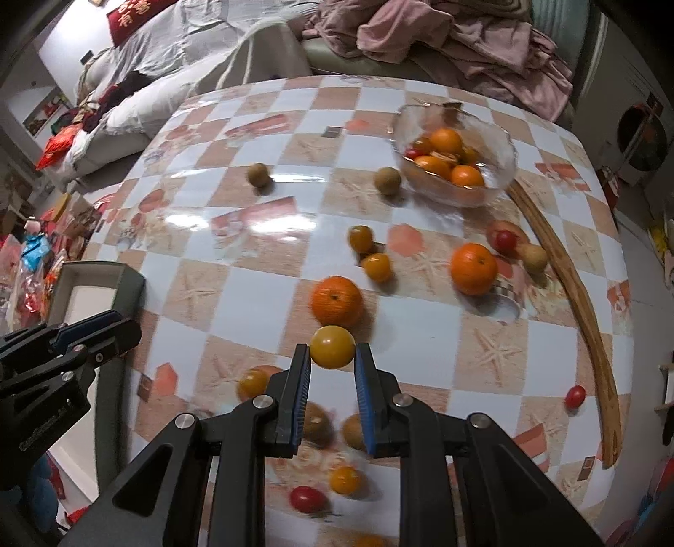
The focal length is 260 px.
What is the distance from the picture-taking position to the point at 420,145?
22.0 cm

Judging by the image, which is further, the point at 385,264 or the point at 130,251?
the point at 130,251

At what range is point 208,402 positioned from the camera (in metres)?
0.180

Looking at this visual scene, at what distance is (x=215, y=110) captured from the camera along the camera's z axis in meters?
0.351

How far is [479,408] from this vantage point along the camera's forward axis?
153 mm

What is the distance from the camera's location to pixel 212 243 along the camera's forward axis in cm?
23.5

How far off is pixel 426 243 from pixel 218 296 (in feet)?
0.605

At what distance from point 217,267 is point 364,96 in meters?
0.307

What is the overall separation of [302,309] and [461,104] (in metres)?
0.317

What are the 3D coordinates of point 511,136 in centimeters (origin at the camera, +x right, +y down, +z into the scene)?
(24.6, -20.6, 24.3)

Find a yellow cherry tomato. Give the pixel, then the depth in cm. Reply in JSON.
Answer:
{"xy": [332, 347], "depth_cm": 11.3}

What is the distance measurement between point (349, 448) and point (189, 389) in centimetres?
13.9

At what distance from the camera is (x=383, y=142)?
25.8cm

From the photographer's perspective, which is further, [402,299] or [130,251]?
[130,251]

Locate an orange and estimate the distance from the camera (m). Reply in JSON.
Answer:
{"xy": [336, 301], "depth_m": 0.167}

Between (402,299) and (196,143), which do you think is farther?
(196,143)

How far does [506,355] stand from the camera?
0.534 ft

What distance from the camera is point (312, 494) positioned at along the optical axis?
13.5cm

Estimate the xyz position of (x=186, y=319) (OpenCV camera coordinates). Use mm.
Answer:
(-132, 29, 210)

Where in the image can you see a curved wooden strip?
(581, 295)
